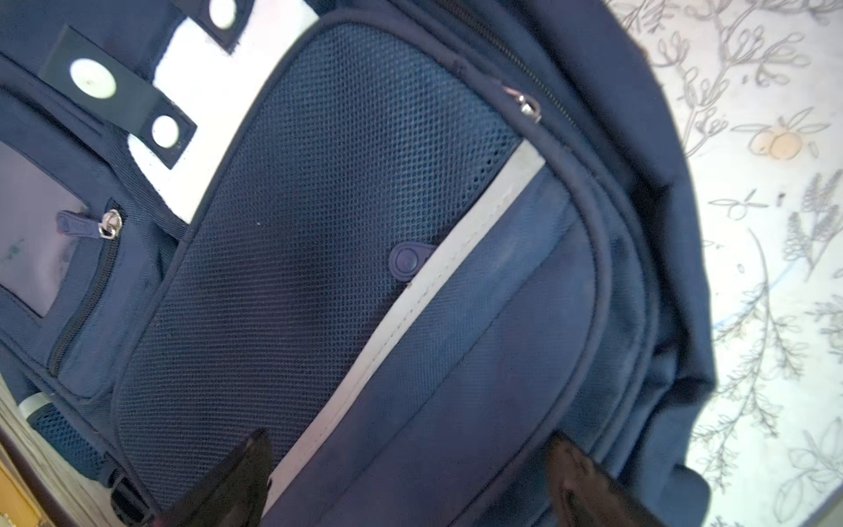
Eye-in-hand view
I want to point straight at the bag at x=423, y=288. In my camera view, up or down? up
